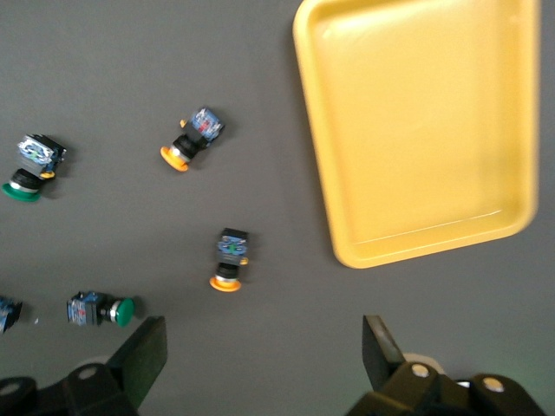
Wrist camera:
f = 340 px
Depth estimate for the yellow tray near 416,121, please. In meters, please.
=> 0.420 meters from the camera.
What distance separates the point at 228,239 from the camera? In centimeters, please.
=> Maybe 43.7 centimeters.
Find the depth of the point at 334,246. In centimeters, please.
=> 44.1 centimeters from the camera.
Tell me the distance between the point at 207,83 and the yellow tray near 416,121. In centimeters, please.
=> Roughly 26.2 centimeters in a straight line.
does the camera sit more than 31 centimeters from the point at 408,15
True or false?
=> True
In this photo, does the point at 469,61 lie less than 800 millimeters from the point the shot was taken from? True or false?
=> True
